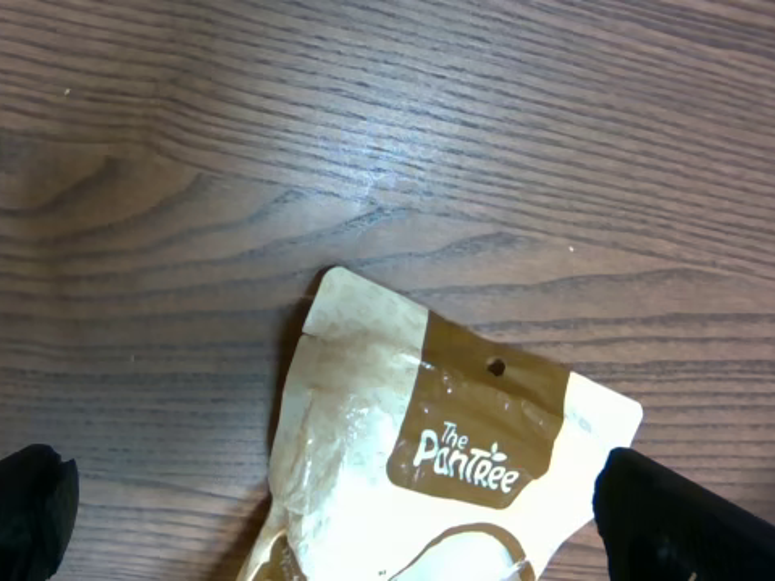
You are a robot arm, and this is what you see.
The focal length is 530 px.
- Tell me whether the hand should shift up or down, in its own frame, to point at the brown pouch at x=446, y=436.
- Down.
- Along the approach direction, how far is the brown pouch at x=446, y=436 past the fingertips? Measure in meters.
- 0.077 m.
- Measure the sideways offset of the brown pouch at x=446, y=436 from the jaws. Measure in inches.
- Right: 1.9 in.
